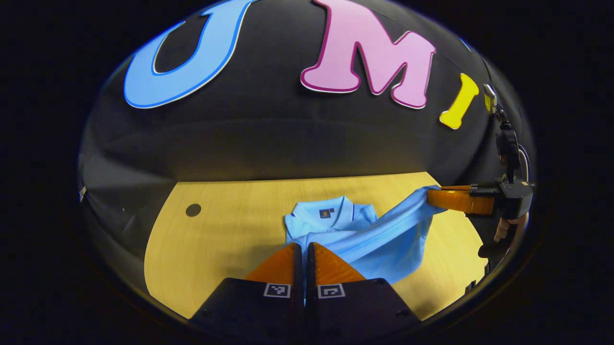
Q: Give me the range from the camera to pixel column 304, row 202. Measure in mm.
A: 412 millimeters
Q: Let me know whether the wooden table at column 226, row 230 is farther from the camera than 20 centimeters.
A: Yes
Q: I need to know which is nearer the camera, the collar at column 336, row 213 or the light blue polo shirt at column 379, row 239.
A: The light blue polo shirt
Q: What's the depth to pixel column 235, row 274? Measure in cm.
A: 22.6 centimeters
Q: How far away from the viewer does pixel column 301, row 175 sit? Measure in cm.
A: 45.4 centimeters
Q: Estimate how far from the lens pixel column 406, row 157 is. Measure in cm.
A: 45.8 centimeters
